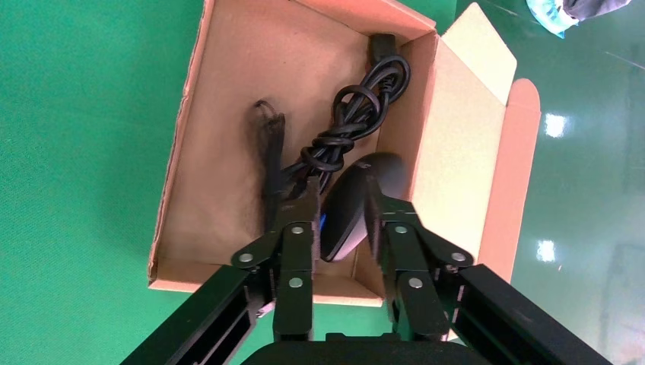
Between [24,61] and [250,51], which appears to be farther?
[250,51]

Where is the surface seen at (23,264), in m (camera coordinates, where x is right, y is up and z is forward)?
(-0.192, -0.050, 0.209)

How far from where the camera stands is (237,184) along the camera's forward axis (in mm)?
264

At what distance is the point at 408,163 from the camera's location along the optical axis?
288 millimetres

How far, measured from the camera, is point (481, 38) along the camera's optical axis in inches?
12.77

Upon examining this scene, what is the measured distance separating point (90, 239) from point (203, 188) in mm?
81

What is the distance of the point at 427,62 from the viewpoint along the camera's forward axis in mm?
292

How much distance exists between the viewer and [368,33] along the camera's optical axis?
30.9 centimetres

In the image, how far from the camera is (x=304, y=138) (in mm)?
288

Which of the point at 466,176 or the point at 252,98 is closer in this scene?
the point at 252,98

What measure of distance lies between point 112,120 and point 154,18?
0.264ft

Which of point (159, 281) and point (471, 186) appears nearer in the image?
point (159, 281)

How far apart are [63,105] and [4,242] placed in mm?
93

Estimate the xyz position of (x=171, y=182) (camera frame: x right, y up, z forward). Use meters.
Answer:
(-0.105, 0.003, 0.226)

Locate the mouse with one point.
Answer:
[357,201]

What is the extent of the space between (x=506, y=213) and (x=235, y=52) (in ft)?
1.13

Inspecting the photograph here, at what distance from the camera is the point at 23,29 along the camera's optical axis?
20.6 cm

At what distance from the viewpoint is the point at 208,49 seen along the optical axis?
252mm

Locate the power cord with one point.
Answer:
(347, 134)
